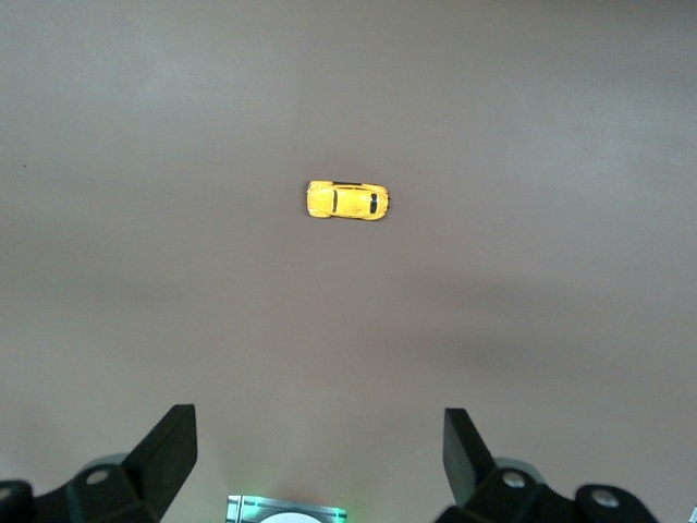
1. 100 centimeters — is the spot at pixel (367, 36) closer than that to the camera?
yes
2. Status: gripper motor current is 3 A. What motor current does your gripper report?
The gripper reports a motor current of 3 A.
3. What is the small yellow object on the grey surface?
A toy car
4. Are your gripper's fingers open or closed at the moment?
The gripper's fingers are open, with a wide gap between them.
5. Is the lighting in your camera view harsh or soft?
The lighting is soft, with only faint shadows and a dull sheen on the surface.
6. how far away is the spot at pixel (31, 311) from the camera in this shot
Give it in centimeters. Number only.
60.1
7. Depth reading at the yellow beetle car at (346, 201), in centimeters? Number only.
53.5
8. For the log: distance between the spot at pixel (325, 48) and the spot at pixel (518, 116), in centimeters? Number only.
26.4
